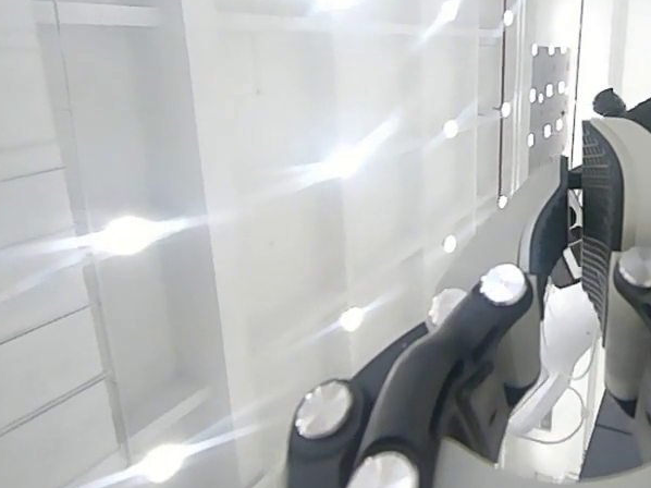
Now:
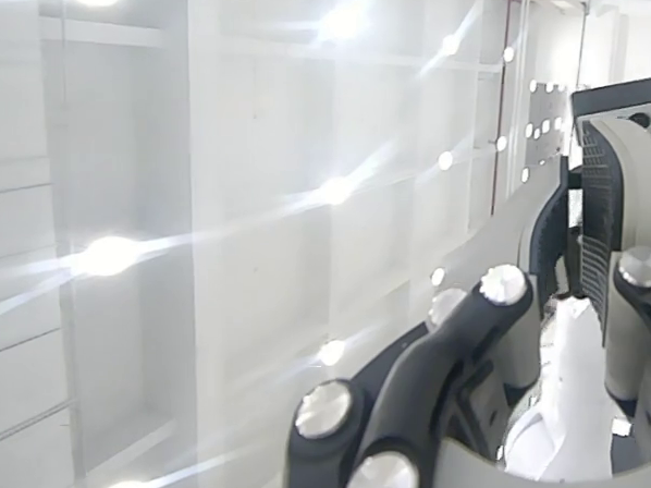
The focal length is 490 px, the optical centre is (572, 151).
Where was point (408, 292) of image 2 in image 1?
[422, 259]
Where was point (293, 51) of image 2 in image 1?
[289, 25]
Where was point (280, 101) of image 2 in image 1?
[280, 77]
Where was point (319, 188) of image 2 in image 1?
[327, 161]
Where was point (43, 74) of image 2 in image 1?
[41, 59]
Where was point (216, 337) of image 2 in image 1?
[238, 309]
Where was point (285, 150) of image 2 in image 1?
[290, 126]
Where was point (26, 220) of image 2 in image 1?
[43, 204]
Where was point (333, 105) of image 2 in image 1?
[334, 78]
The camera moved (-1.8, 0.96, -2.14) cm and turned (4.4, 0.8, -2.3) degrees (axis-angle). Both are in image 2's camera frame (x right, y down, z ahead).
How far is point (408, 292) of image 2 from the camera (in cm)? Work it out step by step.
Match in image 1: (422, 259)
Lens distortion: small
Without the rotation = (422, 259) rotated by (-4.4, -0.8, 2.3) degrees = (406, 293)
Shift in x = 406 - 408 = -2 px, too small to triangulate
Depth ~ 619.7 cm
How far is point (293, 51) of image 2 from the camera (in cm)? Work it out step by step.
Match in image 1: (289, 25)
Lens distortion: small
Without the rotation = (289, 25) rotated by (-4.4, -0.8, 2.3) degrees = (289, 52)
Shift in x = 289 - 293 = -4 px, too small to triangulate
Depth ~ 460.8 cm
